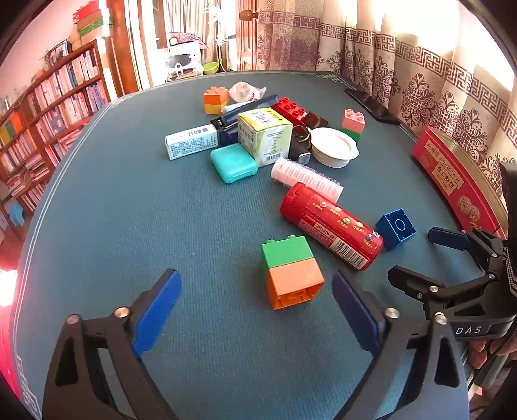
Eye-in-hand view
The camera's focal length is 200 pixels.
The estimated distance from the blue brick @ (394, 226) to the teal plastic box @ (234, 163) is 17 centimetres.
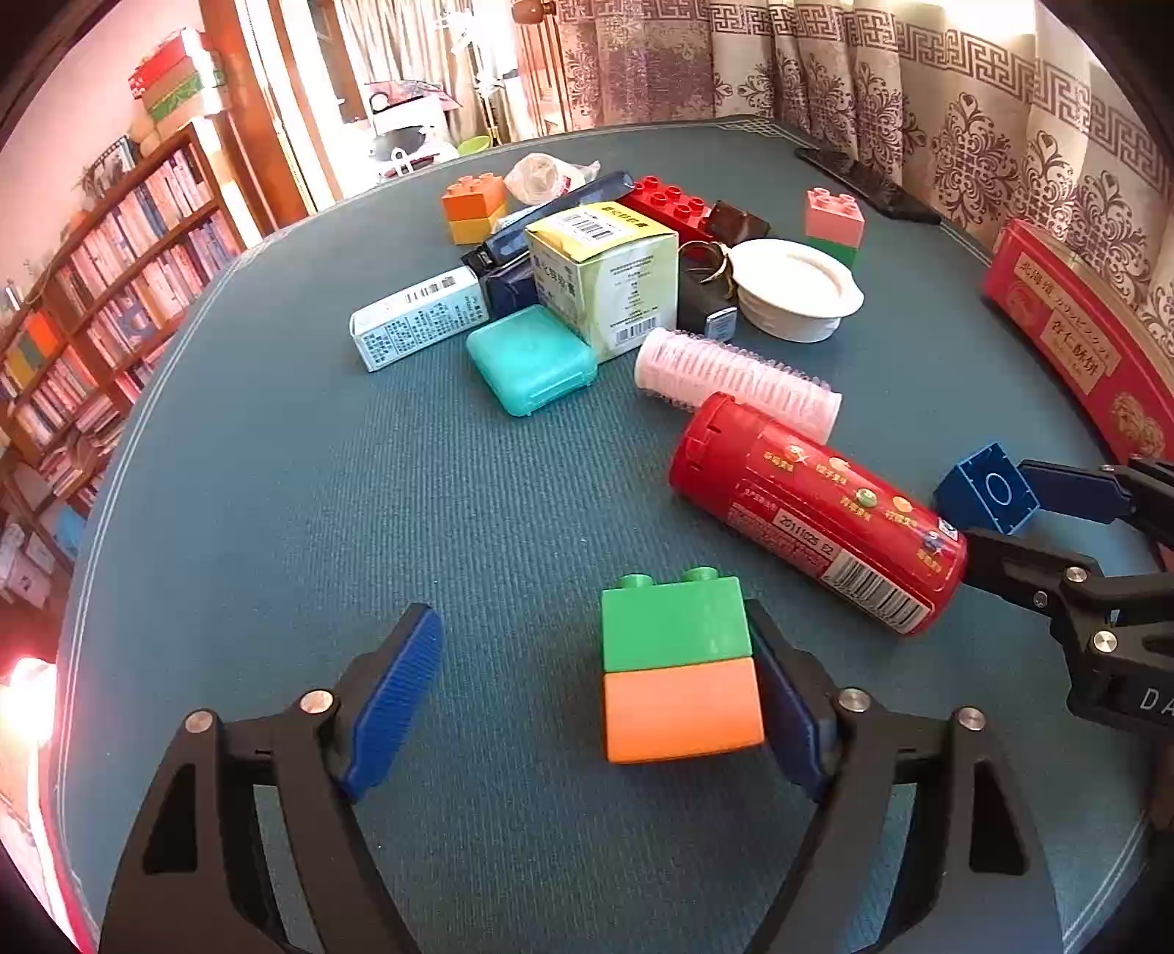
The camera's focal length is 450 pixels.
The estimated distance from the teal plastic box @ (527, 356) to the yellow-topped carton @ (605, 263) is 5 centimetres.
